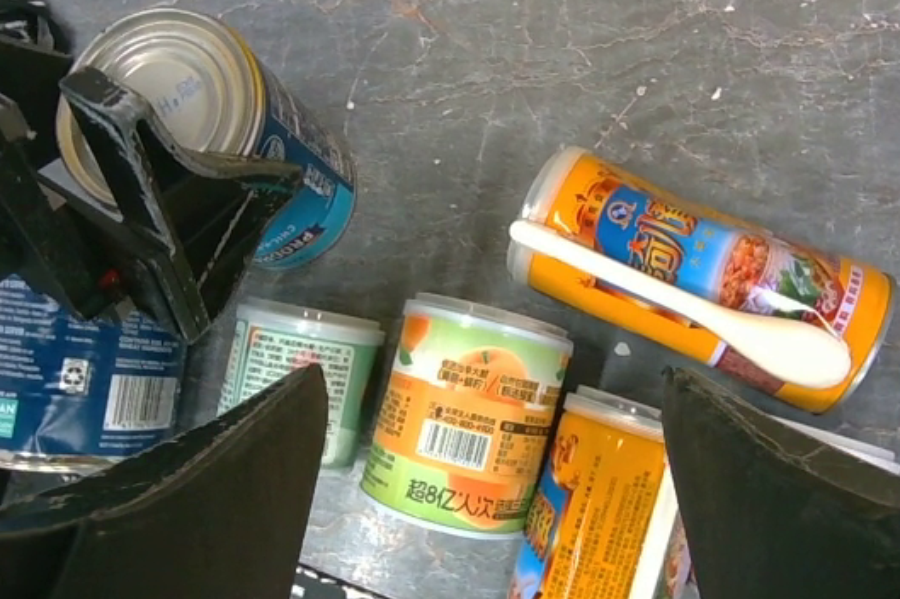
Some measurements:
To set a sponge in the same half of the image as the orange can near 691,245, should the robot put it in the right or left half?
Right.

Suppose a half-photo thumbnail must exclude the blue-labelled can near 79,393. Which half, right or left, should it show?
Right.

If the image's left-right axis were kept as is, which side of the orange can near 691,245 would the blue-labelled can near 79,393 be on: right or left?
Left.

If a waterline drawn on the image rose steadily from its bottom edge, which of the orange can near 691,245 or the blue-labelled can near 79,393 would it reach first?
The blue-labelled can.

